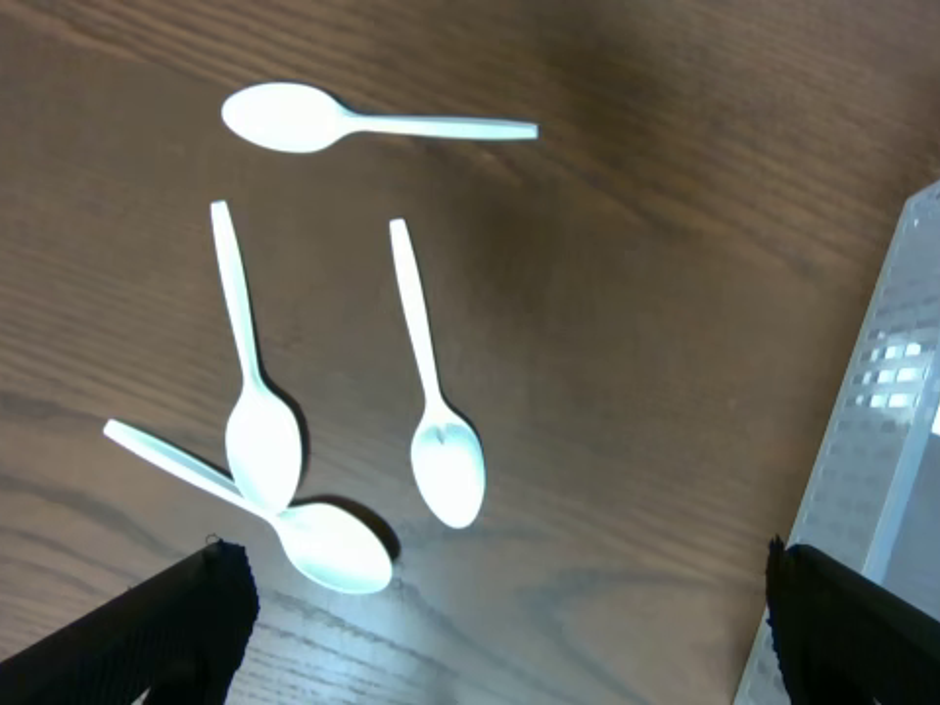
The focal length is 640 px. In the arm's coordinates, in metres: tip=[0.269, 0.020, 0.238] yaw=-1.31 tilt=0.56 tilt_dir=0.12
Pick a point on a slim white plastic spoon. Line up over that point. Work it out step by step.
Slim white plastic spoon: at (331, 547)
Where the gripper would land: (461, 462)
Error right in the picture ≈ -0.067 m
Error up in the picture ≈ -0.044 m
Picture right, in the arm's axes = (cos(yaw), sin(yaw)) = (cos(-1.31), sin(-1.31)) = (0.258, -0.966)
Picture up, in the arm's axes = (-sin(yaw), cos(yaw)) = (0.966, 0.258)
Move = error right × picture right + error up × picture up = -0.067 × (0.258, -0.966) + (-0.044) × (0.966, 0.258) = (-0.060, 0.053) m
Target = tip + move = (0.269, 0.020) + (-0.060, 0.053) = (0.209, 0.073) m
Distance to move = √((-0.060)² + 0.053²) = 0.080 m
Lined up to begin with (within 0.02 m)? 0.080 ≥ 0.02, so no
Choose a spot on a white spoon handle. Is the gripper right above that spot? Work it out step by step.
White spoon handle: at (222, 226)
Where the gripper would land: (461, 462)
Error right in the picture ≈ -0.132 m
Error up in the picture ≈ 0.125 m
Picture right, in the arm's axes = (cos(yaw), sin(yaw)) = (cos(-1.31), sin(-1.31)) = (0.258, -0.966)
Picture up, in the arm's axes = (-sin(yaw), cos(yaw)) = (0.966, 0.258)
Move = error right × picture right + error up × picture up = -0.132 × (0.258, -0.966) + 0.125 × (0.966, 0.258) = (0.087, 0.160) m
Target = tip + move = (0.269, 0.020) + (0.087, 0.160) = (0.356, 0.180) m
Distance to move = √(0.087² + 0.160²) = 0.182 m
Lined up (within 0.02 m)? 0.182 ≥ 0.02, so no
